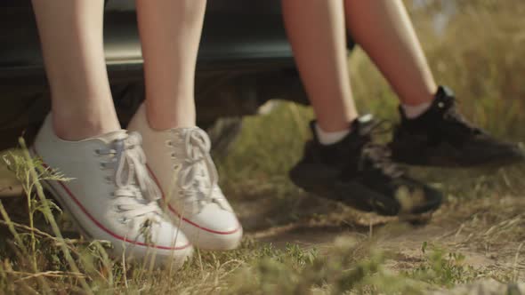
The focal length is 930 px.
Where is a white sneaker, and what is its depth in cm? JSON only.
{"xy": [111, 195], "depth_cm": 111.4}
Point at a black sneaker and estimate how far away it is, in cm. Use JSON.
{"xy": [361, 174], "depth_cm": 137.2}
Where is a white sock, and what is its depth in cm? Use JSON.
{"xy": [330, 135], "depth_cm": 138.6}
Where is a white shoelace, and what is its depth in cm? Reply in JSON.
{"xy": [133, 180], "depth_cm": 113.4}
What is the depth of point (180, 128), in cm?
117.4
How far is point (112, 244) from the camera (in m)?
1.09
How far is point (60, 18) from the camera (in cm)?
109.0
